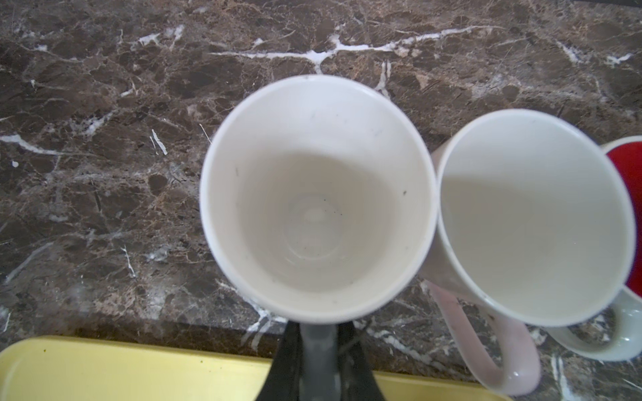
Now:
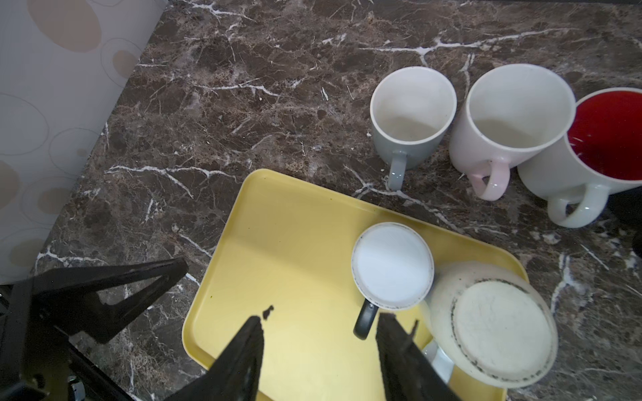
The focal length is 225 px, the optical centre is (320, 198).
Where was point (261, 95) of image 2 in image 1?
[15, 155]
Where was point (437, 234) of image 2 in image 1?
[396, 380]
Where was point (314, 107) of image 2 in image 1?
[141, 171]
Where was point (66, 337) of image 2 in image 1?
moved
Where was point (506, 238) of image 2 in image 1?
hidden
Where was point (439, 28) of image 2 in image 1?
[334, 21]
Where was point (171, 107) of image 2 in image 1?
out of view
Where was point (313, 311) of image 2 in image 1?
out of view
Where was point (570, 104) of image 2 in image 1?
[618, 196]
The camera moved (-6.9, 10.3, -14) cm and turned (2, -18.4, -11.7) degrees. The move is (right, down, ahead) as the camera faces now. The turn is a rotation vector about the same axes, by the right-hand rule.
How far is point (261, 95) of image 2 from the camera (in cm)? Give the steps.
Same point in image 1: (15, 155)
Lens distortion: small
Without the rotation = (15, 155) rotated by (-2, 18.4, 11.7) degrees = (172, 135)
Shift in x = 172 - 261 = -89 px
Pixels from centre = 172 - 320 = -148 px
Depth = (focal length * move right - pixels from centre * move ahead) / shift = (225 * (-6.9) - (-148) * (-14)) / (-89) = (-1552.5 - 2072) / (-89) = -3624.5 / (-89) = 40.7 cm
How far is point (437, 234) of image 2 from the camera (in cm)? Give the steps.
Same point in image 1: (396, 380)
Lens distortion: small, but non-square pixels can throw off triangulation
Estimated depth ~ 27.8 cm
